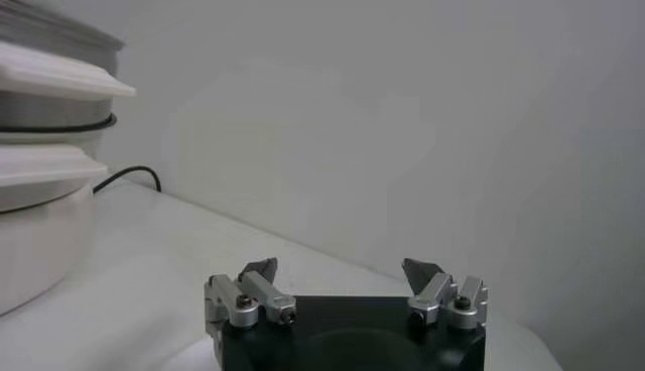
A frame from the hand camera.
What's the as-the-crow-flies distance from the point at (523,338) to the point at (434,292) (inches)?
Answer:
Around 15.6in.
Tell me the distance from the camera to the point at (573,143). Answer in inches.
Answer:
It's 16.6in away.
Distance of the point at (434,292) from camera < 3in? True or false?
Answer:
False.
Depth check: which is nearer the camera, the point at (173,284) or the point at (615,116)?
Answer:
The point at (173,284) is nearer.
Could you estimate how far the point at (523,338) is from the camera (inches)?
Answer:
The point at (523,338) sits about 17.9in away.
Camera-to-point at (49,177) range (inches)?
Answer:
Looks like 8.0in.
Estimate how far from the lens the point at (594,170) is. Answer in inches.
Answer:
Roughly 16.7in from the viewpoint.
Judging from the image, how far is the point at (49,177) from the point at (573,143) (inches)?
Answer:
Looks like 21.3in.
